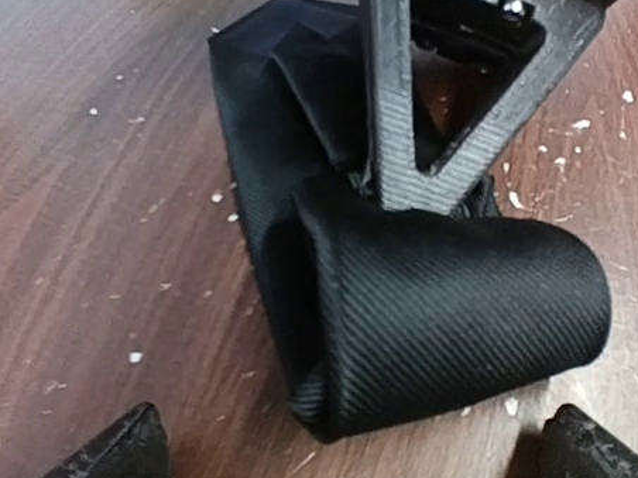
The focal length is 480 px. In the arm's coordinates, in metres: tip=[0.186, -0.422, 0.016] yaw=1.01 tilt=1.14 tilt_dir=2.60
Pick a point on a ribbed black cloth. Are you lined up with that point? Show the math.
Ribbed black cloth: at (412, 315)
Spot straight below the gripper: (356, 437)
Error right in the image: about 0.010 m
Error up in the image: about 0.014 m
Image right, in the arm's axes = (cos(yaw), sin(yaw)) = (cos(1.01), sin(1.01)) = (0.532, 0.847)
Image up, in the arm's axes = (-sin(yaw), cos(yaw)) = (-0.847, 0.532)
Move = error right * image right + error up * image up = 0.010 * (0.532, 0.847) + 0.014 * (-0.847, 0.532) = (-0.007, 0.016) m
New position = tip + move = (0.186, -0.422) + (-0.007, 0.016) = (0.179, -0.406) m
Length of the move = sqrt((-0.007)^2 + 0.016^2) = 0.017 m
Lined up (within 0.02 m)? 0.017 < 0.02, so yes
